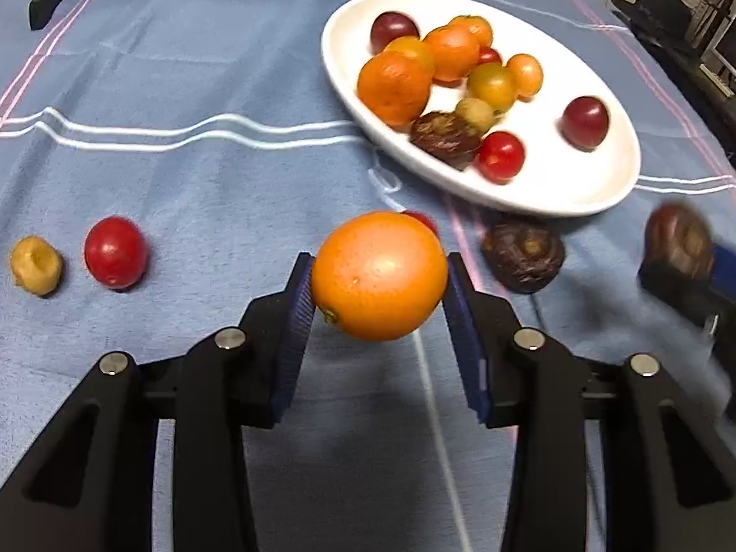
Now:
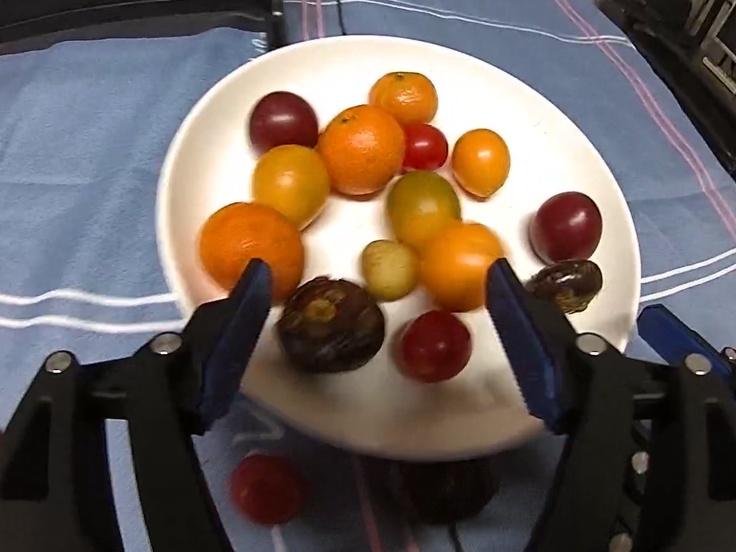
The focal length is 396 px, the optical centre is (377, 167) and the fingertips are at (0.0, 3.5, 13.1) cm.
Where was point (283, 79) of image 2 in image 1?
[394, 6]
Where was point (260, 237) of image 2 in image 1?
[409, 69]
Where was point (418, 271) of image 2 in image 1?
[494, 116]
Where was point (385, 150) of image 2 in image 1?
[469, 49]
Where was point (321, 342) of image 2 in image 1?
[446, 136]
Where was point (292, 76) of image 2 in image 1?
[398, 6]
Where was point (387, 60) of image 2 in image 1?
[456, 10]
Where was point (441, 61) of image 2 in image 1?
[495, 14]
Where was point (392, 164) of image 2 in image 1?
[472, 60]
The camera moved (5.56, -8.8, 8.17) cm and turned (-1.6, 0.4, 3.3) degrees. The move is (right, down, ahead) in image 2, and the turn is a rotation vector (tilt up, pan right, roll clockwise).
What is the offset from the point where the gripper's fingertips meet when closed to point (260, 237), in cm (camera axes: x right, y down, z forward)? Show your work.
Match in image 1: (409, 69)
Lens distortion: small
Corrected for the turn = (409, 69) rotated by (1.6, -0.4, -3.3) degrees = (400, 56)
Parallax in y = 56 - 237 = -181 px
Pixels from centre = 56 - 167 = -111 px
Depth = (focal length * move down - pixels from centre * move ahead) / parallax = (396 * (-8.8) - (-111) * 8.17) / (-181) = (-3484.8 - (-906.87)) / (-181) = -2577.93 / (-181) = 14.2 cm
Right of the camera ≈ -4.4 cm
Down from the camera ≈ 2.6 cm
Offset = (right, down, depth) - fingertips = (-4.4, 2.6, 14.2) - (0.0, 3.5, 13.1) = (-4.4, -0.9, 1.1) cm
Would closing now pinch that exact spot? maybe
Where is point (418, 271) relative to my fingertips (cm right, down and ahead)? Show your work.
Match in image 1: (494, 116)
Lens distortion: small
Corrected for the turn = (494, 116) rotated by (1.6, -0.4, -3.3) degrees = (488, 98)
Parallax in y = 98 - 271 = -173 px
Pixels from centre = 98 - 167 = -69 px
Depth = (focal length * move down - pixels from centre * move ahead) / parallax = (396 * (-8.8) - (-69) * 8.17) / (-173) = (-3484.8 - (-563.73)) / (-173) = -2921.07 / (-173) = 16.9 cm
Right of the camera ≈ 1.8 cm
Down from the camera ≈ 4.6 cm
Offset = (right, down, depth) - fingertips = (1.8, 4.6, 16.9) - (0.0, 3.5, 13.1) = (1.8, 1.1, 3.8) cm
Would closing now pinch that exact spot? no
